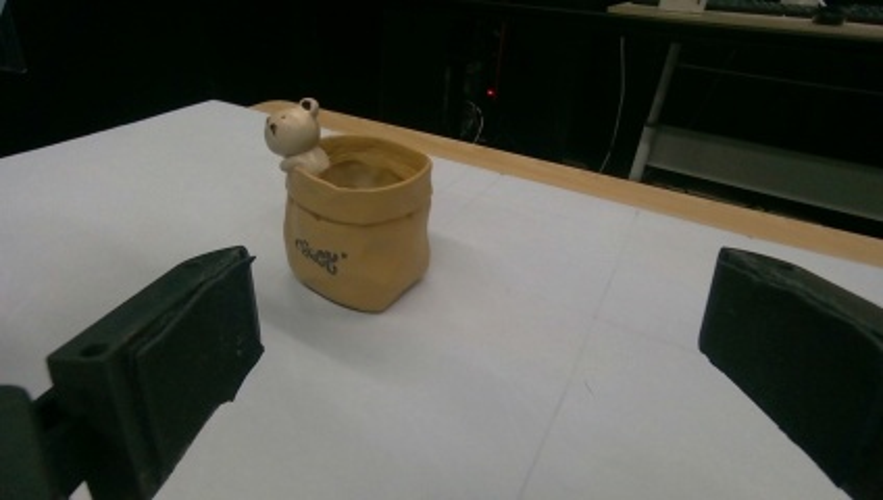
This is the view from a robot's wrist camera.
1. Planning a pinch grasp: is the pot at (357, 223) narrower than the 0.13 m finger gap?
Yes.
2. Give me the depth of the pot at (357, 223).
Approximately 0.217 m.
